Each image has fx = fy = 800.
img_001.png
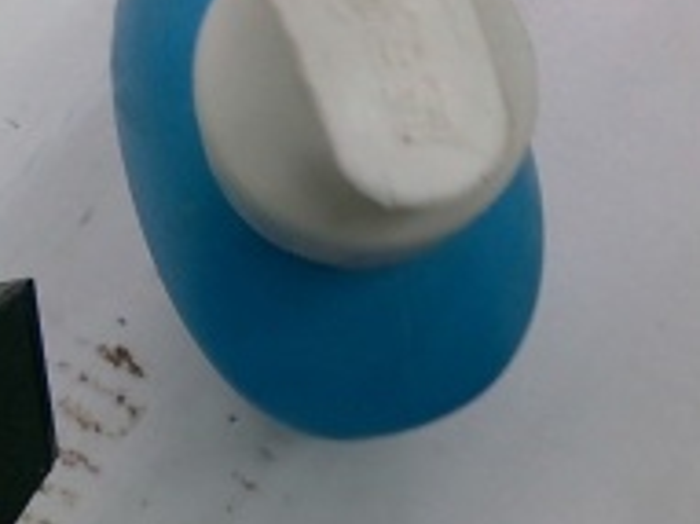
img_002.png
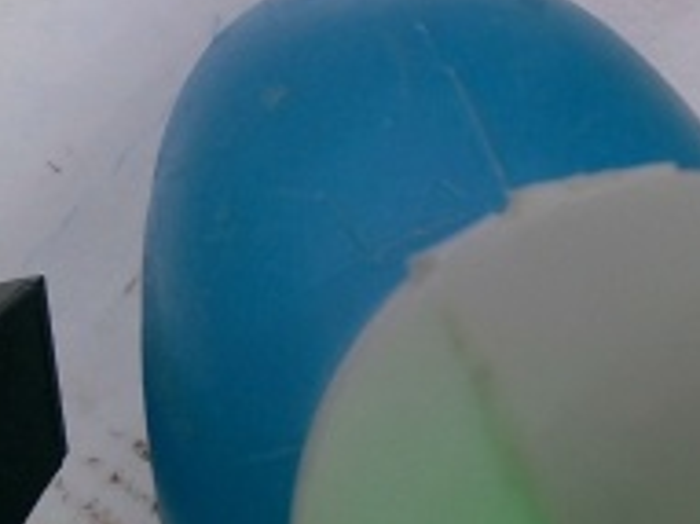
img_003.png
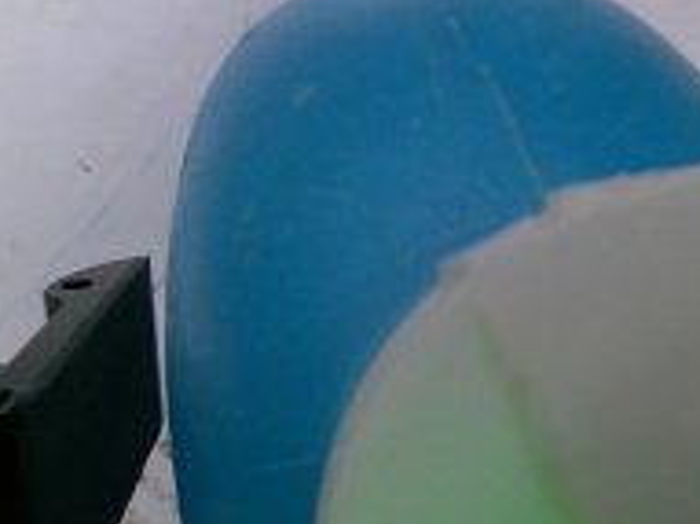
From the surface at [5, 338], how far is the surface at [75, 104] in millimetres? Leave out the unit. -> 69
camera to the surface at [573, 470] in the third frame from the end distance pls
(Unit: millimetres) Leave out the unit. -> 263
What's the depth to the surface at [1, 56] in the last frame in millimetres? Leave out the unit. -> 230
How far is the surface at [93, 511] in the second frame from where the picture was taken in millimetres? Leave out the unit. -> 209
